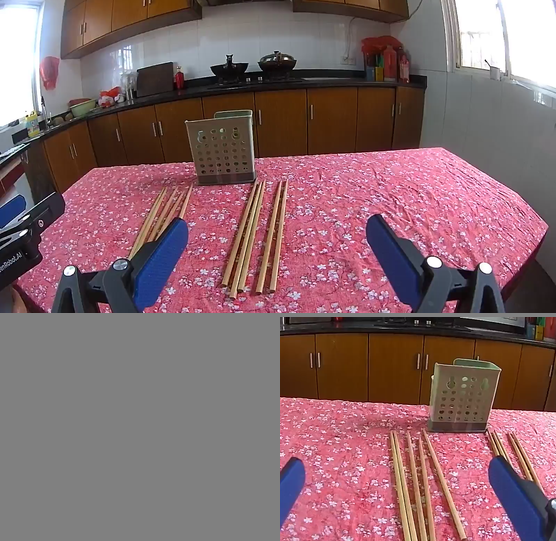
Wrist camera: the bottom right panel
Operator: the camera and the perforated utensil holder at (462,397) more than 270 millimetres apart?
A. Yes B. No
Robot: A
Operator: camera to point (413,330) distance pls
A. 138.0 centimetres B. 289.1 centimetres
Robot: A
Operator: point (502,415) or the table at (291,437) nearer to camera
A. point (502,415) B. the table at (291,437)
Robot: B
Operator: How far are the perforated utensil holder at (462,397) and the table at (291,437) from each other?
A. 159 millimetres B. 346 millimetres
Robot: B
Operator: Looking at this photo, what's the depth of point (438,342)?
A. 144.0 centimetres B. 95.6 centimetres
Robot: A
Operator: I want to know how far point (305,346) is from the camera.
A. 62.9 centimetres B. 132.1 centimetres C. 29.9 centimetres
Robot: B
